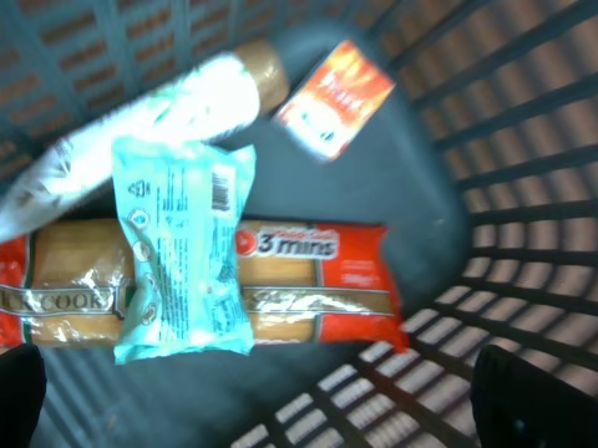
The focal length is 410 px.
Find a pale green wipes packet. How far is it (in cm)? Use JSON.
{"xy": [182, 181], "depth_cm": 21.8}
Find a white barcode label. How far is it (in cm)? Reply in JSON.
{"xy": [223, 179], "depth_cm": 22.3}
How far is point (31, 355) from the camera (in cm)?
9.3
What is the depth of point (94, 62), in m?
0.206
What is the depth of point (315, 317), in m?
0.263
